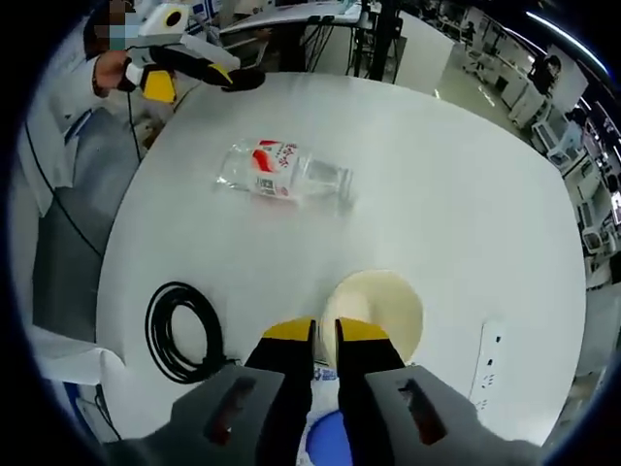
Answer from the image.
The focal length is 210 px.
I'm trying to tell which is farther from the camera, the surface at column 239, row 348 or the surface at column 197, row 274. the surface at column 197, row 274
Please identify which of the surface at column 440, row 113 and the surface at column 433, row 67 is nearest the camera. the surface at column 440, row 113
Could you estimate how far the surface at column 198, row 97 is from the camera? 33.0 centimeters
